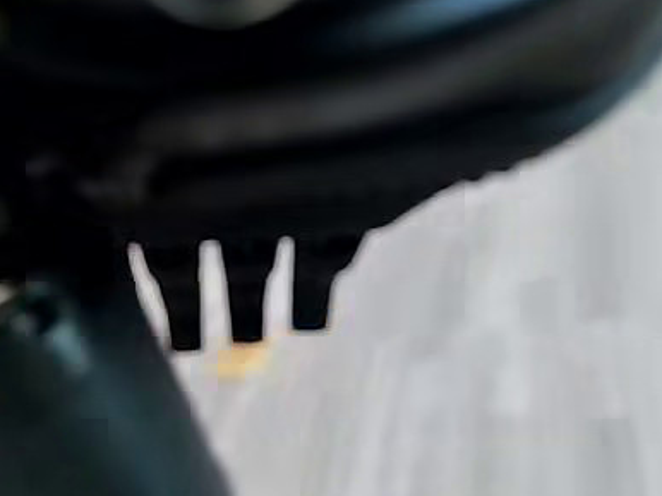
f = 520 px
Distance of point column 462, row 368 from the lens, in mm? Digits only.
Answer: 796
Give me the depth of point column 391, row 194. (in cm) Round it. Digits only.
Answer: 7
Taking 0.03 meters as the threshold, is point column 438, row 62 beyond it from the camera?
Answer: Yes.
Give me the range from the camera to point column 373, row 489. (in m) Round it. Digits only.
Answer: 0.69
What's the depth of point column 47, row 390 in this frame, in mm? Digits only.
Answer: 55
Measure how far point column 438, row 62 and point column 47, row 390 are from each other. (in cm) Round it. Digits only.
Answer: 5
